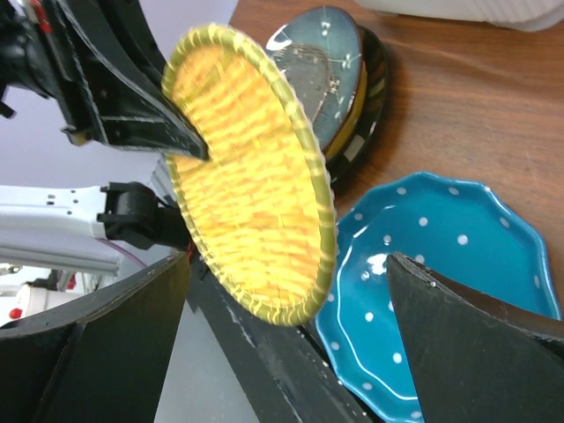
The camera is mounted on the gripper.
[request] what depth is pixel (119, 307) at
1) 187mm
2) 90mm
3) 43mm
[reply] 2
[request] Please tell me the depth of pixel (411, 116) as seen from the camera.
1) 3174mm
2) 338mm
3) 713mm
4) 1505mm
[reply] 2
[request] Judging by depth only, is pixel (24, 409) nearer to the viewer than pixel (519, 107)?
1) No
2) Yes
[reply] 2
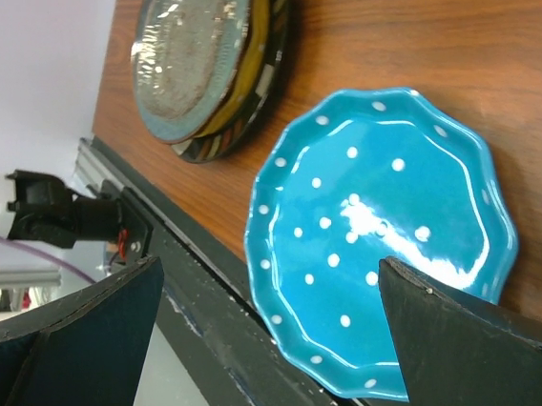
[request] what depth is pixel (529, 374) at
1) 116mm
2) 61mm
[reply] 2
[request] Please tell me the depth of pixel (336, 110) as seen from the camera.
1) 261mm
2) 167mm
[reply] 1
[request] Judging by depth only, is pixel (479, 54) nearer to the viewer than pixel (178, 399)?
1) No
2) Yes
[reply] 2
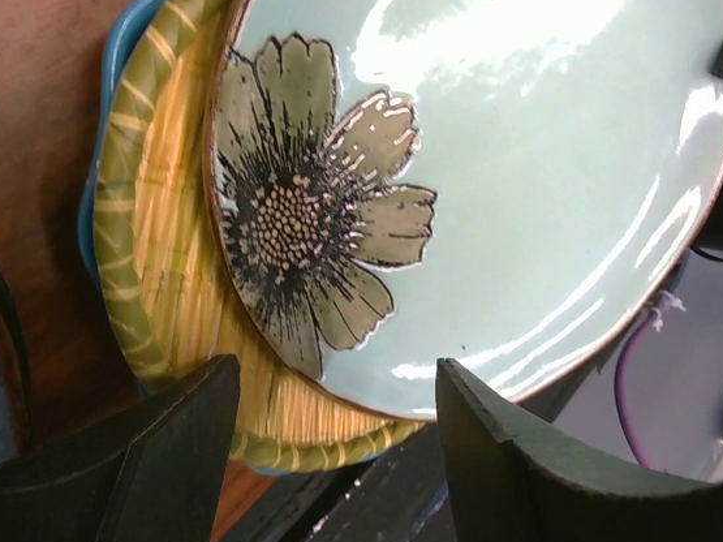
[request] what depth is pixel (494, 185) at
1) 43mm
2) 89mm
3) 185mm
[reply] 3
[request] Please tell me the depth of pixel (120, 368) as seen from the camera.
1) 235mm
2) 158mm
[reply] 2
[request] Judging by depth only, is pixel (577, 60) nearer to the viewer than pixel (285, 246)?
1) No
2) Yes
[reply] 1
